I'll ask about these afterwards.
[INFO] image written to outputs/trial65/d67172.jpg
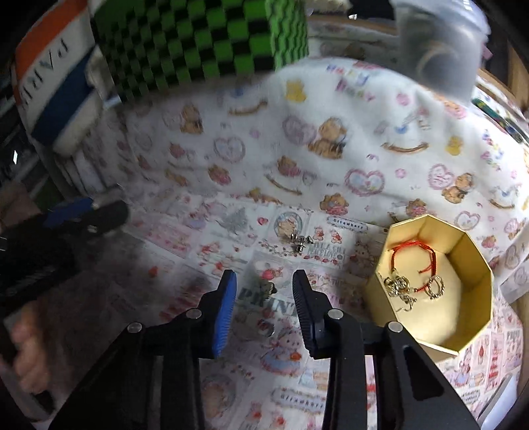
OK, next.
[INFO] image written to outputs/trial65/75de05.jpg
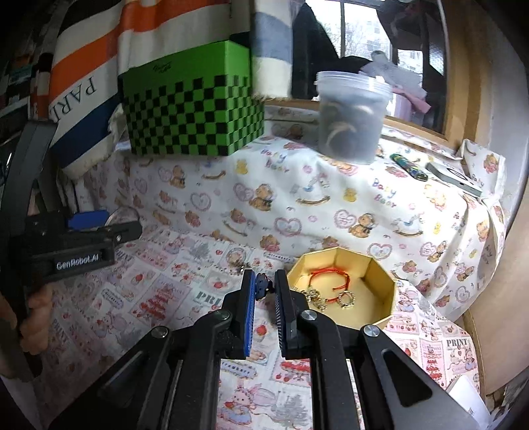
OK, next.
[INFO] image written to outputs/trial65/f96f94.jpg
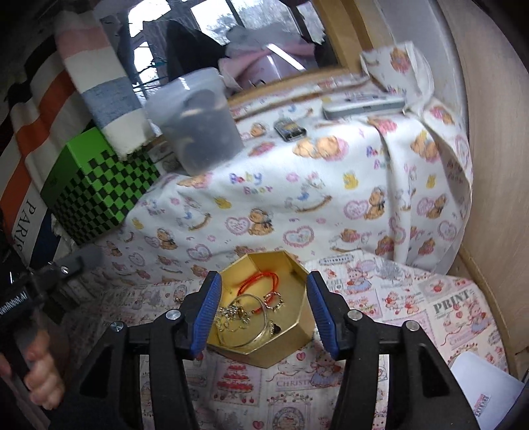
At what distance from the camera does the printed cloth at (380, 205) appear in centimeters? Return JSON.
{"result_cm": 19.8}
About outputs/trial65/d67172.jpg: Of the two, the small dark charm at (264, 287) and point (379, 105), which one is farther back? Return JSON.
{"result": "small dark charm at (264, 287)"}
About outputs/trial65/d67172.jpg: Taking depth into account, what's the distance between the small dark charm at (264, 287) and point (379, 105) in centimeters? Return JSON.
{"result_cm": 16.7}
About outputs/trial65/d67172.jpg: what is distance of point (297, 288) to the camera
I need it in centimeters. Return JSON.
{"result_cm": 10.6}
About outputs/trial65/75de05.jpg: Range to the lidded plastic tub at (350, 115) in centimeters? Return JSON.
{"result_cm": 18.6}
